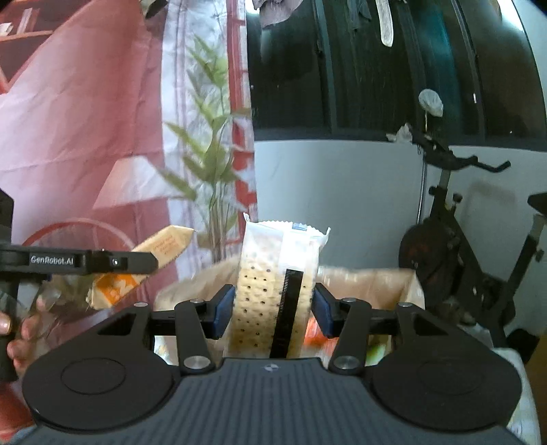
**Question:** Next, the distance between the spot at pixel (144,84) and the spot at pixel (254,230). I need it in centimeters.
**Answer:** 67.8 cm.

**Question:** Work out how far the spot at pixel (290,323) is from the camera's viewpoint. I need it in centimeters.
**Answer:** 11.5 cm.

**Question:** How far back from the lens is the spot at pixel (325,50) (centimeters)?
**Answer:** 126.3 cm.

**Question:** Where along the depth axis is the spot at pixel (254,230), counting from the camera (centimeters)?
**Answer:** 12.2 cm.

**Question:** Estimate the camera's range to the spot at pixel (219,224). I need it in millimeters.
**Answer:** 851 mm.

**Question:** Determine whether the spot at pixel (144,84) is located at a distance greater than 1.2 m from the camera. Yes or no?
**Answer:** No.

